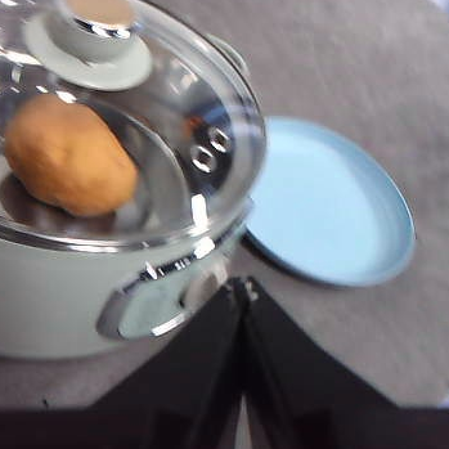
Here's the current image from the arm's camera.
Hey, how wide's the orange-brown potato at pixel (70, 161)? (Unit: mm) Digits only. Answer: 64
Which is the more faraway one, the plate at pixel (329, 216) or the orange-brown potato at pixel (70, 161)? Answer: plate
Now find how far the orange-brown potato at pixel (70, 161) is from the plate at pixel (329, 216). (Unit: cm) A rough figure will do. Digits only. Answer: 28
